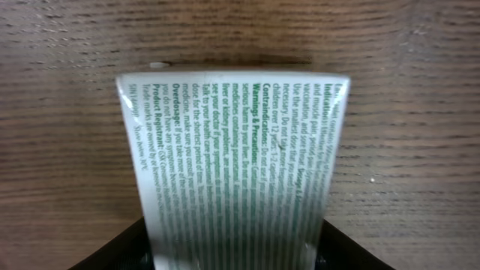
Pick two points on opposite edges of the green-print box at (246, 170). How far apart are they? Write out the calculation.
Real size ≈ 5.0 cm
Opposite edges: (134, 170), (333, 170)
Apparent size = 333 − 134 = 199 px
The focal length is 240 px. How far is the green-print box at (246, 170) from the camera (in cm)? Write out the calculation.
Depth = focal length × real size / apparent size = 240 × 5.0 / 199 = 6.0 cm
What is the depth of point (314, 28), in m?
0.073
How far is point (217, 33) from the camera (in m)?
0.073
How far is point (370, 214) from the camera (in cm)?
10.0
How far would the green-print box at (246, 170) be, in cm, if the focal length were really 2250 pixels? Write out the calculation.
Depth = focal length × real size / apparent size = 2250 × 5.0 / 199 = 56.5 cm
